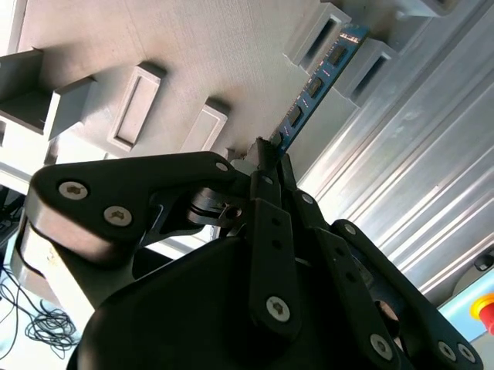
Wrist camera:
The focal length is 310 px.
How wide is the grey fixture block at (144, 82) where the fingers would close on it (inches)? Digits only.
0.7
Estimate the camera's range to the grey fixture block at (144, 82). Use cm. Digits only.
19.2
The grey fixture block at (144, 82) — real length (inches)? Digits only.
2.4
